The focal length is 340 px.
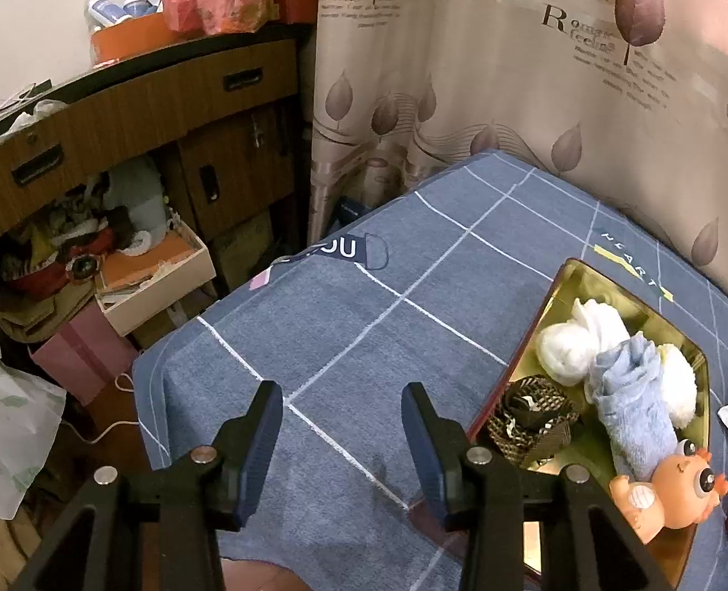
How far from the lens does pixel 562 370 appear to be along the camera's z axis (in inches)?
7.99

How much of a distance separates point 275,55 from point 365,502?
29.57 inches

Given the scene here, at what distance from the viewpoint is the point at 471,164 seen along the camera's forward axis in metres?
0.444

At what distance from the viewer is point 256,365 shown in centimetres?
21.0

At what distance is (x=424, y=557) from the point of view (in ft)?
0.443

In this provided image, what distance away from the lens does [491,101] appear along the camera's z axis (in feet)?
1.562

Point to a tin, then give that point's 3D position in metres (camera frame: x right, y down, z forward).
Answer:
[566, 276], at (0.170, -0.016, 0.249)

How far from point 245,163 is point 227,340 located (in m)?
0.606

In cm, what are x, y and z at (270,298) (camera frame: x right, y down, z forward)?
(-7.0, 0.2, 24.8)

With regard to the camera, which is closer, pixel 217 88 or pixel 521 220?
pixel 521 220

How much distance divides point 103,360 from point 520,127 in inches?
41.14

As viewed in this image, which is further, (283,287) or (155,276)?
(155,276)

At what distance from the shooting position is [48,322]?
52.1 centimetres

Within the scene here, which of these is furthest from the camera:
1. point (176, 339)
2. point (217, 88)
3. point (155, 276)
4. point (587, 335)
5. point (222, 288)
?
point (222, 288)

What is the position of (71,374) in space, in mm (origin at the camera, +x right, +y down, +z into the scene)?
(-715, 196, 594)

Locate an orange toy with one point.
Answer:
(674, 486)

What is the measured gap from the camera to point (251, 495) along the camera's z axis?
0.069 meters

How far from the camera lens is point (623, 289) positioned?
0.227 meters

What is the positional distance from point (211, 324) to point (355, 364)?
0.107 metres
